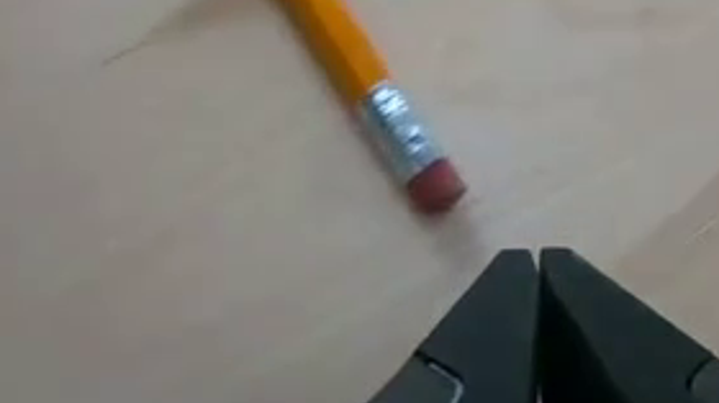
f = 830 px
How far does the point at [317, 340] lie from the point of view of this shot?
About 0.118 meters
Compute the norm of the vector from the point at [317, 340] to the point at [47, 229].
About 0.039 meters
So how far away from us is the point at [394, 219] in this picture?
About 0.124 meters
